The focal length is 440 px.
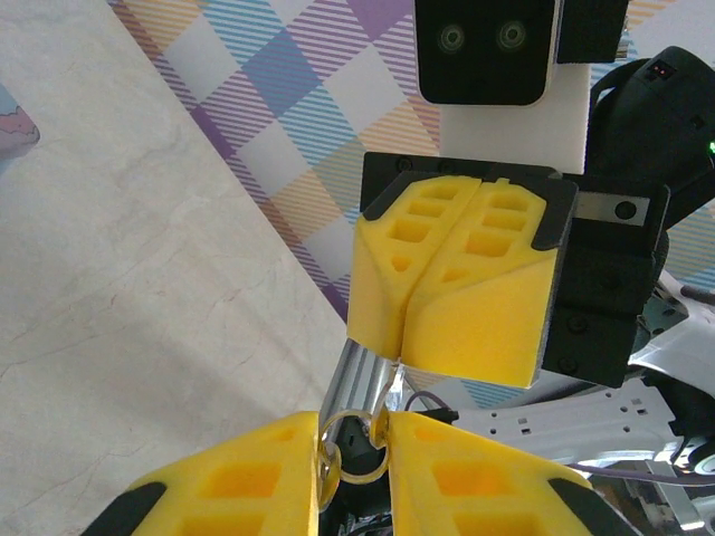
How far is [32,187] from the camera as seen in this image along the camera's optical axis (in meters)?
0.353

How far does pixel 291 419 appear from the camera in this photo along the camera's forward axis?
8.6 cm

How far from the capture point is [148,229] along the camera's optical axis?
437mm

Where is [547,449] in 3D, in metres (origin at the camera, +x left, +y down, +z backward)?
(-0.180, 0.165, -0.397)

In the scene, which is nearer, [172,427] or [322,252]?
[172,427]

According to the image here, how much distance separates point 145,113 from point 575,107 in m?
0.521

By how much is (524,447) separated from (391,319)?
381mm

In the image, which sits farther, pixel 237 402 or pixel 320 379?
pixel 320 379

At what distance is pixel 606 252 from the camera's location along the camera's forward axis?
5.48 inches

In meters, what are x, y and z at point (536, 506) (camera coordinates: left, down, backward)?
(-0.025, 0.031, -0.058)

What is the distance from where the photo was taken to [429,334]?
8.7 centimetres

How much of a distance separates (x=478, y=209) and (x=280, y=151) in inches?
23.84

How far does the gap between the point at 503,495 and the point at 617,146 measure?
0.582 ft

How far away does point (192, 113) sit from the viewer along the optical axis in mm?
678

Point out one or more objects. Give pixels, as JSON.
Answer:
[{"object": "wire ring", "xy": [325, 452]}]

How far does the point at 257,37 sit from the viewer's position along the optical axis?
0.618 m

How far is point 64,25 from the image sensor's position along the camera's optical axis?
478mm

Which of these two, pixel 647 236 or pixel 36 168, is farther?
pixel 36 168
